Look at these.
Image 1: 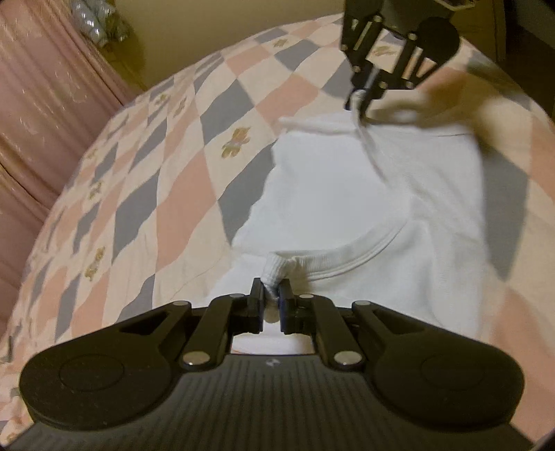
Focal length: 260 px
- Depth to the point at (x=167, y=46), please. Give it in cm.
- Depth: 176.1 cm.
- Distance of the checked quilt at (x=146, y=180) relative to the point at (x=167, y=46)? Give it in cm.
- Estimated: 206.7 cm.
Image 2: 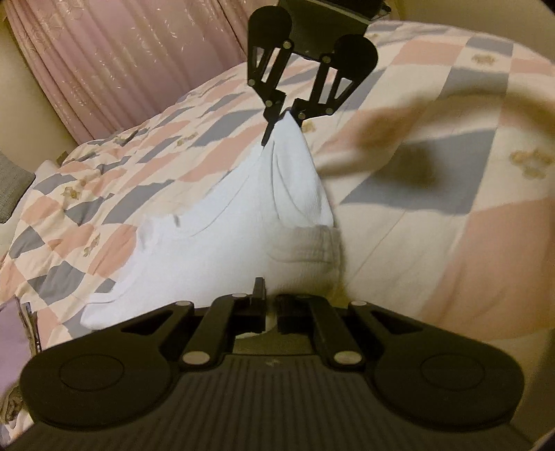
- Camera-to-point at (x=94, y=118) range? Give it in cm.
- The camera is 159.5 cm from the point at (x=94, y=118).
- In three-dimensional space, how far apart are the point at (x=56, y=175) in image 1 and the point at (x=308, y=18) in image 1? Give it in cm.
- Around 214.4 cm, point to point.
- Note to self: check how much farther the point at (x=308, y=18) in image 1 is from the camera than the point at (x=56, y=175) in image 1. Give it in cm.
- The point at (x=308, y=18) in image 1 is 19.9 cm farther back.
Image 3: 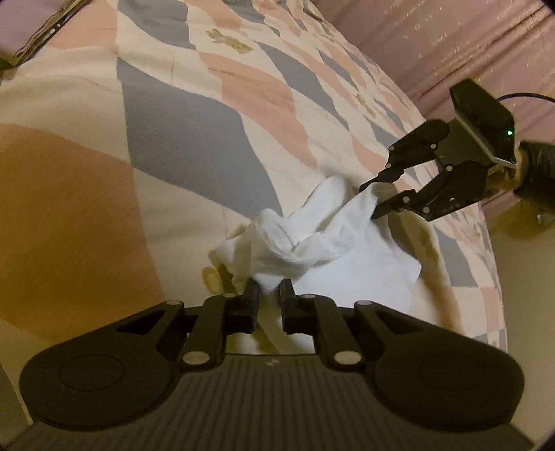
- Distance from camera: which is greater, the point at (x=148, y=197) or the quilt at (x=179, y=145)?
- That's the quilt at (x=179, y=145).
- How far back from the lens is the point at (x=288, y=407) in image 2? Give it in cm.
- Maybe 4.4 cm.
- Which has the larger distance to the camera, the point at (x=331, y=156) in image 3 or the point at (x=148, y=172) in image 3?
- I think the point at (x=331, y=156) in image 3.
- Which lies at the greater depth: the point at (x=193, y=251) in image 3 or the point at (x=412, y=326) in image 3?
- the point at (x=193, y=251) in image 3
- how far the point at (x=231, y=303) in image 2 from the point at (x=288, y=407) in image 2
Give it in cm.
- Estimated: 5.9 cm.
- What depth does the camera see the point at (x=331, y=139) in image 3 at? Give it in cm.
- I'd say 35.8 cm.
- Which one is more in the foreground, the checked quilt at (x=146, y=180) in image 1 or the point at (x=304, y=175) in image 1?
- The point at (x=304, y=175) in image 1.
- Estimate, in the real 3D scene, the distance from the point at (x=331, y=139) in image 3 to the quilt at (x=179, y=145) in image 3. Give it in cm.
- About 24.6 cm apart.
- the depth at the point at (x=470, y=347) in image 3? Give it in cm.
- Looks like 5.1 cm.
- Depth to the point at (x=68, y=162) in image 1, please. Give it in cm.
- Maybe 135.2 cm.
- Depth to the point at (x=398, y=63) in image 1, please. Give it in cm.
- Roughly 19.0 cm from the viewpoint.
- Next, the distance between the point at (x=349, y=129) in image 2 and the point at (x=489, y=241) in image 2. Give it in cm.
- About 26.7 cm.
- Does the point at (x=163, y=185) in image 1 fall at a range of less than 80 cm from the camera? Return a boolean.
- True
